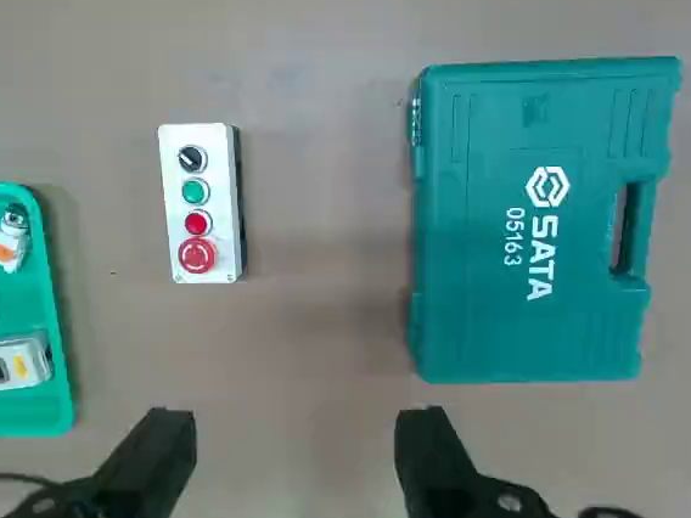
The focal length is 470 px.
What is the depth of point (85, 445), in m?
0.66
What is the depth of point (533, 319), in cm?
51.6
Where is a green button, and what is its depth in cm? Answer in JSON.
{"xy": [194, 191], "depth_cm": 48.8}
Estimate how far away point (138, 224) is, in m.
0.57
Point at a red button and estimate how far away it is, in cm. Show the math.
Pixel: (196, 252)
Edges: (179, 255), (215, 255)
Span in the image = 215 - 179 = 36 px
Real span ≈ 3.8 cm
Distance = focal length * real span / span in the image = 470 * 3.8 / 36 = 49.6 cm
